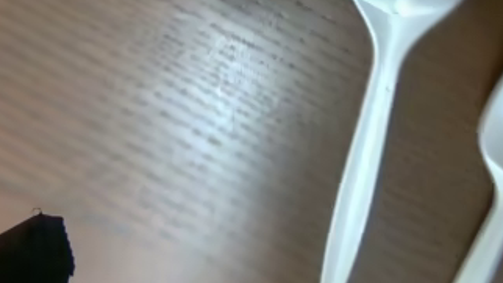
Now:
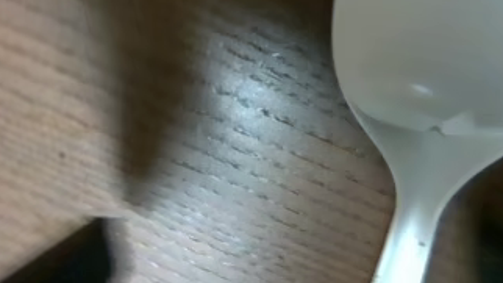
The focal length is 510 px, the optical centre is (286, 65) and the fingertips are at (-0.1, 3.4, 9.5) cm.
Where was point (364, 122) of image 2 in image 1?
[360, 4]
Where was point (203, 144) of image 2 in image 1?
[257, 27]
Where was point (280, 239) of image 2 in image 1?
[298, 100]
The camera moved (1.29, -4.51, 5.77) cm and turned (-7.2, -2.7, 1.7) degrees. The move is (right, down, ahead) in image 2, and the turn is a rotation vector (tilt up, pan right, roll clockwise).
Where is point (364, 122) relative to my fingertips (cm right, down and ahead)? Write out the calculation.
Same point in image 1: (360, 4)
Lens distortion: small
Without the rotation = (360, 4) rotated by (7.2, 2.7, -1.7) degrees = (384, -66)
Shift in y = -66 - 122 = -188 px
Pixels from centre = -66 - 65 = -131 px
Depth = (focal length * move down - pixels from centre * move ahead) / shift = (510 * (-4.51) - (-131) * 5.77) / (-188) = (-2300.1 - (-755.87)) / (-188) = -1544.23 / (-188) = 8.2 cm
Right of the camera = (x - centre x) * depth / focal length = (364 - 286) * 8.2 / 510 = 1.3 cm
Down from the camera = (y - centre y) * depth / focal length = (122 - 65) * 8.2 / 510 = 0.9 cm
Offset = (right, down, depth) - fingertips = (1.3, 0.9, 8.2) - (-0.1, 3.4, 9.5) = (1.4, -2.5, -1.3) cm
Between the fingers? no
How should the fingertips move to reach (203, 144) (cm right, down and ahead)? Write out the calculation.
Same point in image 1: (257, 27)
Lens distortion: small
Without the rotation = (257, 27) rotated by (7.2, 2.7, -1.7) degrees = (279, -38)
Shift in y = -38 - 144 = -182 px
Pixels from centre = -38 - 65 = -103 px
Depth = (focal length * move down - pixels from centre * move ahead) / shift = (510 * (-4.51) - (-103) * 5.77) / (-182) = (-2300.1 - (-594.31)) / (-182) = -1705.79 / (-182) = 9.4 cm
Right of the camera = (x - centre x) * depth / focal length = (203 - 286) * 9.4 / 510 = -1.5 cm
Down from the camera = (y - centre y) * depth / focal length = (144 - 65) * 9.4 / 510 = 1.5 cm
Offset = (right, down, depth) - fingertips = (-1.5, 1.5, 9.4) - (-0.1, 3.4, 9.5) = (-1.4, -1.9, -0.1) cm
Between the fingers? maybe
